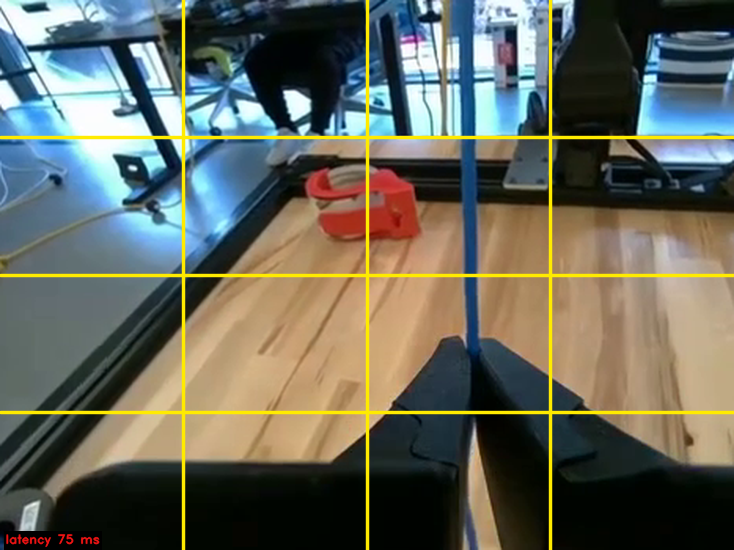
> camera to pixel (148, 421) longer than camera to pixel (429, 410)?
Yes.
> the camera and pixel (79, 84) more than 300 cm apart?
Yes.
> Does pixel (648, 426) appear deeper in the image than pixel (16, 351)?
No.
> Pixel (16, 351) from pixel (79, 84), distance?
317 cm.
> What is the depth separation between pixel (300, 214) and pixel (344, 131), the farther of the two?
240 cm.
